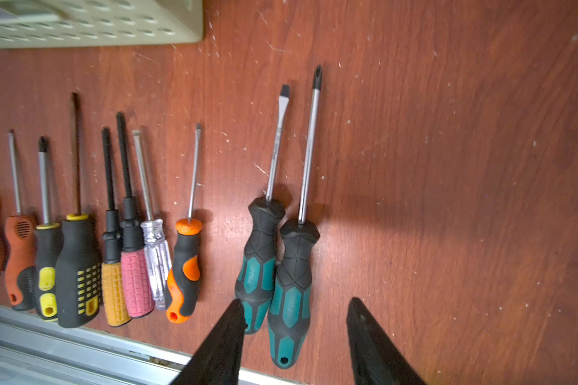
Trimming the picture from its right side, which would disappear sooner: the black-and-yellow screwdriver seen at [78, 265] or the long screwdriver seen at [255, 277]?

The long screwdriver

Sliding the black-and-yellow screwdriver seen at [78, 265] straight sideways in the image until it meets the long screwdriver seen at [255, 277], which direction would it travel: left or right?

Right

